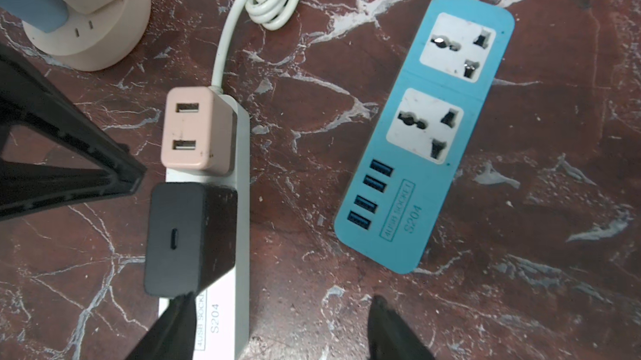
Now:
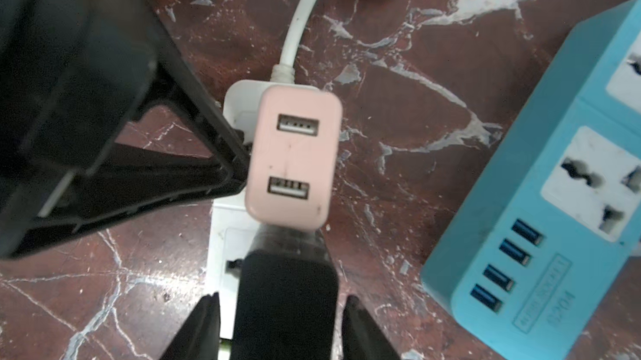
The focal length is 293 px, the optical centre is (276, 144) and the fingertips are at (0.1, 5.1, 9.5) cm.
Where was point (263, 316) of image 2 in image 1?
[157, 219]
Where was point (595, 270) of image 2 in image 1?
[432, 186]
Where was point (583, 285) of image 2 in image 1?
[426, 199]
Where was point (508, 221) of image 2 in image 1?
[366, 162]
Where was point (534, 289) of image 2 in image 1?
[391, 208]
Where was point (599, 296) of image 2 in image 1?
[439, 205]
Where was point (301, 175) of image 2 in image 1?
[191, 136]
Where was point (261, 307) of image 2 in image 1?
[156, 214]
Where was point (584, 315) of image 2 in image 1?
[430, 221]
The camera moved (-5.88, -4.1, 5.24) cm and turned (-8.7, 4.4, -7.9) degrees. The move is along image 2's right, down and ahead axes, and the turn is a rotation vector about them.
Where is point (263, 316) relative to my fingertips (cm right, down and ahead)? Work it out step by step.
Same point in image 1: (157, 219)
Lens distortion: small
Without the rotation = (157, 219) rotated by (8.7, -4.4, 7.9) degrees = (127, 156)
Disparity in y = 156 - 316 = -160 px
Pixels from centre = 156 - 144 = 12 px
Depth = (focal length · move down - pixels from centre · move ahead) / disparity = (293 · (-4.1) - 12 · 5.24) / (-160) = (-1201.3 - 62.88) / (-160) = -1264.18 / (-160) = 7.9 cm
Right of the camera ≈ -0.4 cm
Down from the camera ≈ 4.3 cm
Offset = (right, down, depth) - fingertips = (-0.4, 4.3, 7.9) - (0.1, 5.1, 9.5) = (-0.5, -0.8, -1.6) cm
If I closed now, would that point be between the fingertips? maybe
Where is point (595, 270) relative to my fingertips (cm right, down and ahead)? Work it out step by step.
Same point in image 1: (432, 186)
Lens distortion: small
Without the rotation = (432, 186) rotated by (8.7, -4.4, 7.9) degrees = (398, 159)
Disparity in x = 398 - 595 = -197 px
Pixels from centre = 398 - 276 = 122 px
Depth = (focal length · move right - pixels from centre · move ahead) / disparity = (293 · (-5.88) - 122 · 5.24) / (-197) = (-1722.84 - 639.28) / (-197) = -2362.12 / (-197) = 12.0 cm
Right of the camera ≈ 13.1 cm
Down from the camera ≈ 4.8 cm
Offset = (right, down, depth) - fingertips = (13.1, 4.8, 12.0) - (0.1, 5.1, 9.5) = (13.0, -0.3, 2.5) cm
If I closed now, would that point be between the fingertips? no
